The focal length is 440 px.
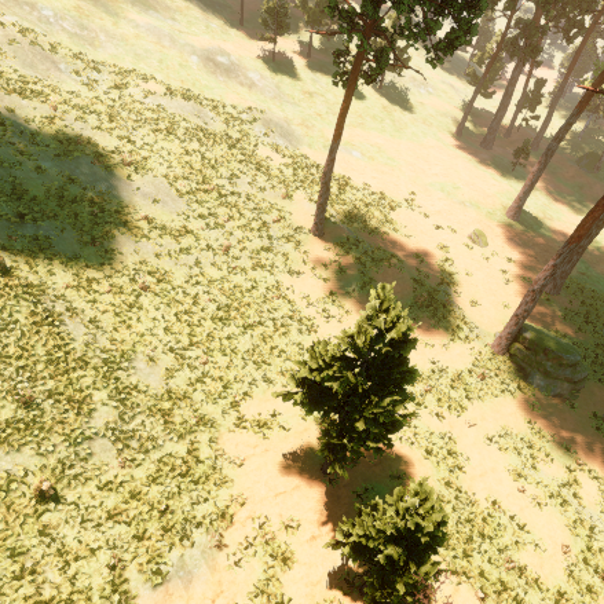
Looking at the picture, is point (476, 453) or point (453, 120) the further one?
point (453, 120)

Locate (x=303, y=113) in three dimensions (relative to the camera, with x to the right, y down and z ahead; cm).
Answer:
(35, -1667, 4159)

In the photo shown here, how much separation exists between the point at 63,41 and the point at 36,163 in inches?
565

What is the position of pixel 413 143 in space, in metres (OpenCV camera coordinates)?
(11.23, -15.46, 44.59)

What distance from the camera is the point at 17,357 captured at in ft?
55.7

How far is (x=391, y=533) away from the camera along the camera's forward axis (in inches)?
435

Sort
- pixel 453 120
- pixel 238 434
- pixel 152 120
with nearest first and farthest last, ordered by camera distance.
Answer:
pixel 238 434 < pixel 152 120 < pixel 453 120

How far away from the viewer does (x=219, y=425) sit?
1853cm

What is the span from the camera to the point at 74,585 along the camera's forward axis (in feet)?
40.8

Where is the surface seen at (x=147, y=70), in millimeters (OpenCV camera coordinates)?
(-11072, -16700, 35396)

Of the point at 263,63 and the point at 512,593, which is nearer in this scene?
the point at 512,593

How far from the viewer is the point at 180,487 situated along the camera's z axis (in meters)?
16.0

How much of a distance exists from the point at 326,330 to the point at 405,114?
111 ft

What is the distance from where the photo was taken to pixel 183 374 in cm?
1968

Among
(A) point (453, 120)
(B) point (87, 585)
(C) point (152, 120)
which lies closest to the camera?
(B) point (87, 585)

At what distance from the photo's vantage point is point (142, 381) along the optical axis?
59.9ft

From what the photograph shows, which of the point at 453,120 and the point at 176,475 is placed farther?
the point at 453,120

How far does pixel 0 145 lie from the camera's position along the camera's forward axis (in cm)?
2349

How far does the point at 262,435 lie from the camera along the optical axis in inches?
733

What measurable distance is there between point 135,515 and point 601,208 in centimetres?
2367

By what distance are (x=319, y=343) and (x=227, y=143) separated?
22.9 metres

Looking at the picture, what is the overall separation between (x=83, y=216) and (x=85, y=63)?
49.9 ft

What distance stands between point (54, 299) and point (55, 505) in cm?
857
